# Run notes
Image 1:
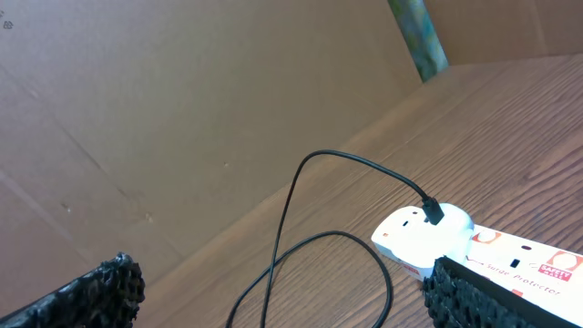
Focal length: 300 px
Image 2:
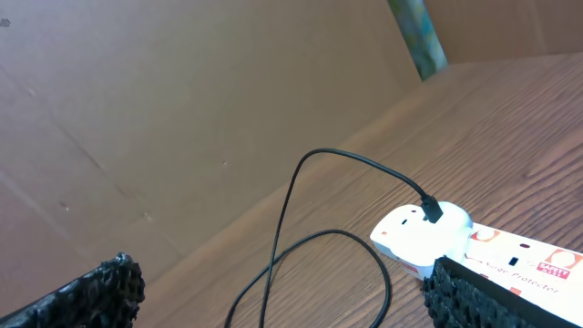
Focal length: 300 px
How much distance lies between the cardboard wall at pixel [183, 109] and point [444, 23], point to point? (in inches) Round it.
23
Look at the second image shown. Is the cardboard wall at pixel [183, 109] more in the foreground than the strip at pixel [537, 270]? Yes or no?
no
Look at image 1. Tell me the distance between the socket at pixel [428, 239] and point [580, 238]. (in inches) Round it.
5
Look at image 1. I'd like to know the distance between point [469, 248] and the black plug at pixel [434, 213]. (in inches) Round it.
2
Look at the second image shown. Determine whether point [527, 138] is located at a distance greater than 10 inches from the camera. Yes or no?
yes
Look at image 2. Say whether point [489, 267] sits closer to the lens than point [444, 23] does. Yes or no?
yes
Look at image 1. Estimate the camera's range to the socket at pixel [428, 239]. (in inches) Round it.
10
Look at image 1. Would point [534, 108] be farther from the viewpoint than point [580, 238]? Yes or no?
yes
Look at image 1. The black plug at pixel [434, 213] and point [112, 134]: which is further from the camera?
point [112, 134]
